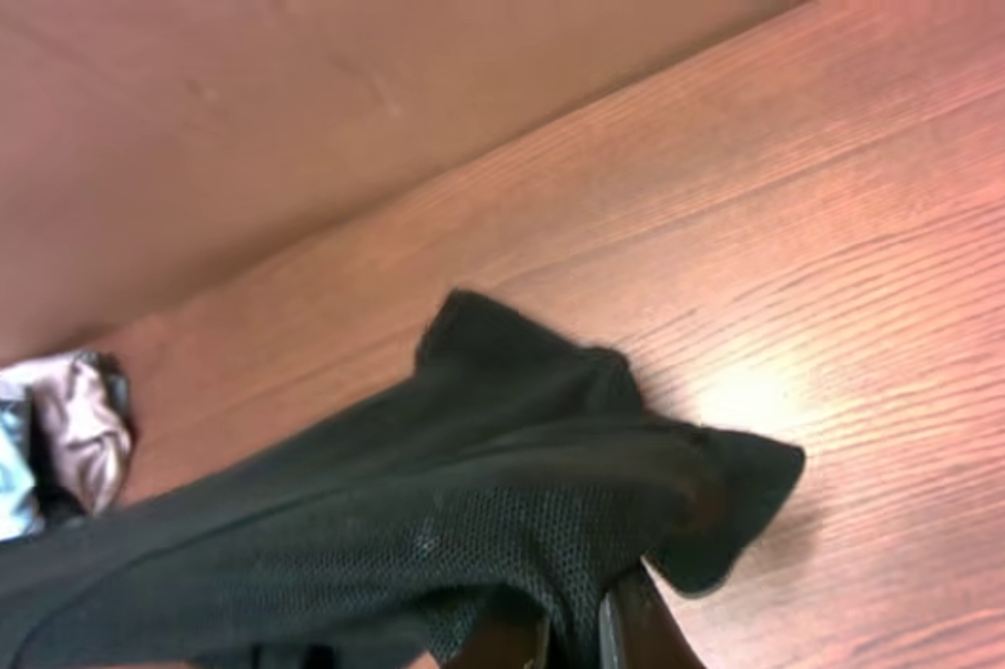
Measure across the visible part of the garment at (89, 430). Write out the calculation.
Real span: about 16.5 cm
Endpoints: (50, 358), (120, 486)
Span in pixels = sqrt((120 - 50)^2 + (486 - 358)^2) = 146 px
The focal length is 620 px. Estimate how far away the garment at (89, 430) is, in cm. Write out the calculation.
Depth = focal length * real span / span in pixels = 620 * 16.5 / 146 = 70.1 cm
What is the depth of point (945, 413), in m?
0.461
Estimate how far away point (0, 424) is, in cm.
60.2
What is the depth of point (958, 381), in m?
0.464
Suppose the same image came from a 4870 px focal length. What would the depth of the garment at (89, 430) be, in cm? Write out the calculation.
Depth = focal length * real span / span in pixels = 4870 * 16.5 / 146 = 550.4 cm
